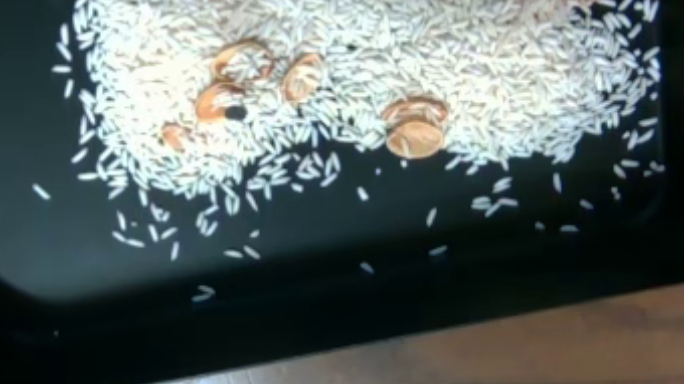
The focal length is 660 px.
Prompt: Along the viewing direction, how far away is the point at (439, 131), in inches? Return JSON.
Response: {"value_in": 9.3}

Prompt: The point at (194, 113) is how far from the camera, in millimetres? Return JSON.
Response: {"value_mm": 220}

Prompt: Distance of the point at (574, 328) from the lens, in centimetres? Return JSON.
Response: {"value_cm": 26.1}

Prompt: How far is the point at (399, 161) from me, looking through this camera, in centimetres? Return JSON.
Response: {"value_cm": 23.6}

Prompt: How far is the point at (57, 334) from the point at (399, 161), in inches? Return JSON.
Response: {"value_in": 5.5}

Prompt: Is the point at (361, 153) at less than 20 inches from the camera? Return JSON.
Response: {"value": true}

